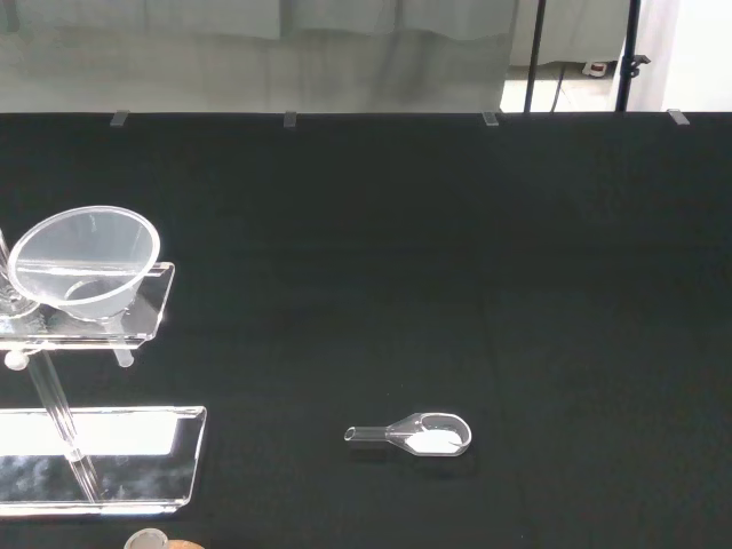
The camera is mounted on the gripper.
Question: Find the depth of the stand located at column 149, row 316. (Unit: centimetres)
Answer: 45.2

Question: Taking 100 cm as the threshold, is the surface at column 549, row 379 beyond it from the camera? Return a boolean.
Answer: false

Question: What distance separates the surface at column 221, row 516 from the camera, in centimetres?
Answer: 54.1

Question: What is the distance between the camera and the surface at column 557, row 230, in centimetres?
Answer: 83.8

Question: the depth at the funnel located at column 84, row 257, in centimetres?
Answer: 48.1

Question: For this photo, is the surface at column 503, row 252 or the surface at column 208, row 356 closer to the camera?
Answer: surface at column 208, row 356

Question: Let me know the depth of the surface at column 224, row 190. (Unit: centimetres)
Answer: 88.5

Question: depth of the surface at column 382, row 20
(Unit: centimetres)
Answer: 103.7

